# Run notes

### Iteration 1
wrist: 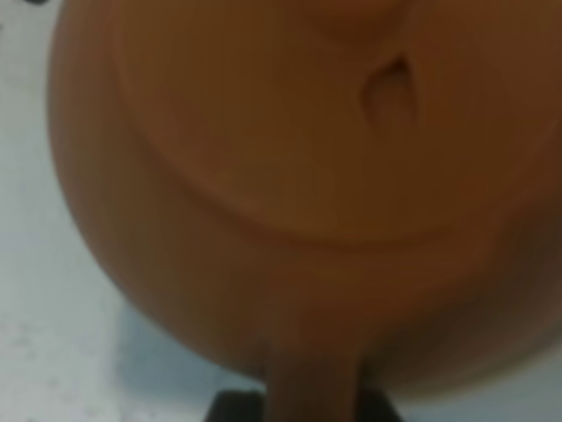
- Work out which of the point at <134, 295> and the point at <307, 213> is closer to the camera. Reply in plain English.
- The point at <307, 213>, I think.
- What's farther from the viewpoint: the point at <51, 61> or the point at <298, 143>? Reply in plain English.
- The point at <51, 61> is more distant.

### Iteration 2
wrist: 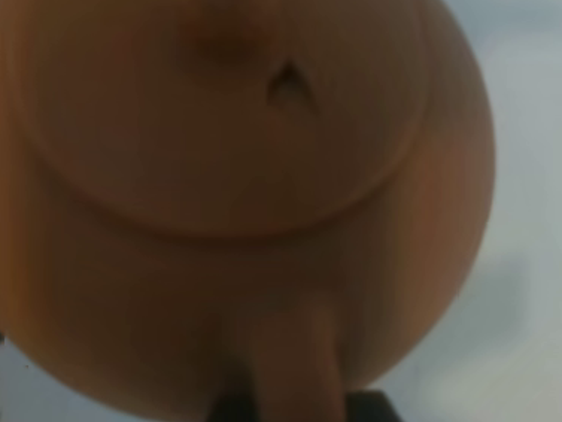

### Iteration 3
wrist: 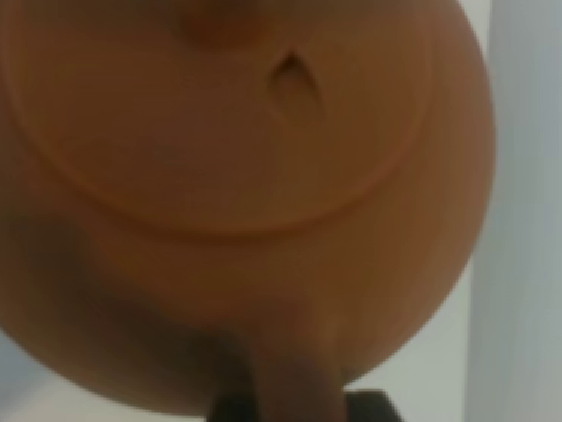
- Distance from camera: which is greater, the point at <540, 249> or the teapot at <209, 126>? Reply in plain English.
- The point at <540, 249> is the farther one.
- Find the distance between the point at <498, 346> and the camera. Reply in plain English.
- The camera is 48.7 cm from the point at <498, 346>.
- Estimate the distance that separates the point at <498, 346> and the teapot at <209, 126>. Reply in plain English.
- Around 39.5 cm.
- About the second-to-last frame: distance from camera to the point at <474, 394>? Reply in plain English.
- Looks like 27.4 cm.
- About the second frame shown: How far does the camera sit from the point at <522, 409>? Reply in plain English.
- 28.5 cm, roughly.
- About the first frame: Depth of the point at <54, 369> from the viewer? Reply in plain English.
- Maybe 18.2 cm.
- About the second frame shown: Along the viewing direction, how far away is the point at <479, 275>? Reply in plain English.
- About 27.4 cm.
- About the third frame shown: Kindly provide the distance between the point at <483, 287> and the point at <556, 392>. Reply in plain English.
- Around 6.9 cm.
